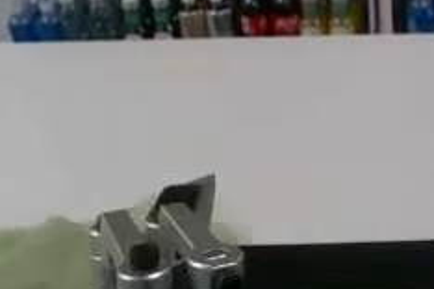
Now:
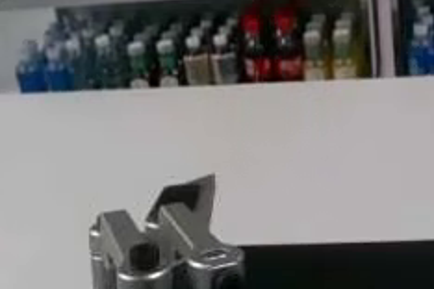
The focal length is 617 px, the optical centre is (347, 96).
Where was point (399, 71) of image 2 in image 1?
[398, 31]
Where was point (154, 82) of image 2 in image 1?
[148, 36]
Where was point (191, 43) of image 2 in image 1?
out of view
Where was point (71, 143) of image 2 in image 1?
[54, 94]
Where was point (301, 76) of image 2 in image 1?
[298, 33]
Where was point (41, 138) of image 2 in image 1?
[24, 88]
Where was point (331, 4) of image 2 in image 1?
out of view
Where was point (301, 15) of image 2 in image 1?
out of view
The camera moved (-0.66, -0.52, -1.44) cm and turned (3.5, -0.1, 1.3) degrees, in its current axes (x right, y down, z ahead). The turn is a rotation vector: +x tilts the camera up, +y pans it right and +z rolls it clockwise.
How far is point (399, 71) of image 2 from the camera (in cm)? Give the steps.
In image 1: (398, 31)
Lens distortion: small
Corrected for the turn = (398, 31) rotated by (-3.5, 0.1, -1.3) degrees = (398, 68)
Parallax in y = 68 - 71 = -3 px, too small to triangulate
Estimated depth ≈ 135.2 cm
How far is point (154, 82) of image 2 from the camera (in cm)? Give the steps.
In image 1: (148, 36)
Lens distortion: small
Corrected for the turn = (148, 36) rotated by (-3.5, 0.1, -1.3) degrees = (149, 78)
Parallax in x = 149 - 154 = -5 px, too small to triangulate
Estimated depth ≈ 150.7 cm
